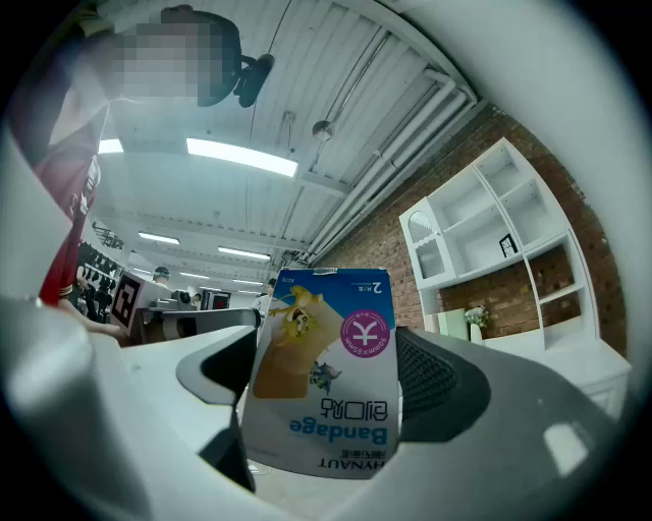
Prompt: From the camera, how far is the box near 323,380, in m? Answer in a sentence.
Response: It's roughly 0.07 metres from the lens.

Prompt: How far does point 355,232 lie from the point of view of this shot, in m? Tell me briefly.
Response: About 2.54 metres from the camera.

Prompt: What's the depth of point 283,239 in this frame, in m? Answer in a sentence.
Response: I'd estimate 3.61 metres.

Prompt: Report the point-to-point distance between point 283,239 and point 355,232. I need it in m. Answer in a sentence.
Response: I get 1.84 metres.

